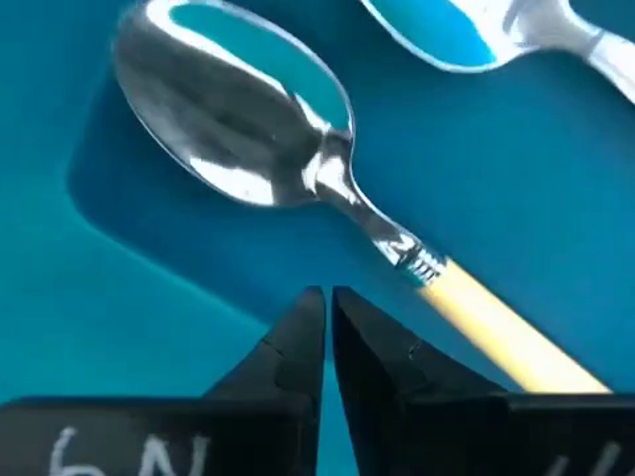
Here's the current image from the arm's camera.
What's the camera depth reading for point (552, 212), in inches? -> 4.9 inches
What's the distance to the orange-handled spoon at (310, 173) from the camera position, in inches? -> 4.4 inches
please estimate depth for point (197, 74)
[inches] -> 3.9 inches
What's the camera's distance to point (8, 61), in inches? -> 4.3 inches
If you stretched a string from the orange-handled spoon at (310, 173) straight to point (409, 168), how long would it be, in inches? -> 1.1 inches
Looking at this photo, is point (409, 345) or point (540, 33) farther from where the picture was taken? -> point (540, 33)
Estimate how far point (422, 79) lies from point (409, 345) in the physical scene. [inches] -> 2.8 inches
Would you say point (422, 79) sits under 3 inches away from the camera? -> no
